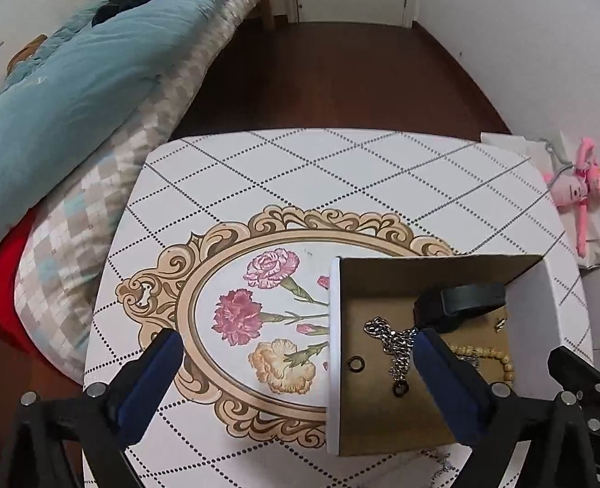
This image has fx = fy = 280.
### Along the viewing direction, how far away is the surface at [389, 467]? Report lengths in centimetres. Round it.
roughly 16 centimetres

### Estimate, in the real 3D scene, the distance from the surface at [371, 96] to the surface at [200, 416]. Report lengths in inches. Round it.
roughly 49 inches

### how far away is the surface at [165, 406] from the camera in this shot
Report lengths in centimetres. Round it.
roughly 19 centimetres

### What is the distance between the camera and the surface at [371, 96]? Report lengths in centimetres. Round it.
roughly 107 centimetres

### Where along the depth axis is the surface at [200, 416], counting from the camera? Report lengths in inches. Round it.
roughly 7 inches

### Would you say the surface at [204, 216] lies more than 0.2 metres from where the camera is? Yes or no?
yes

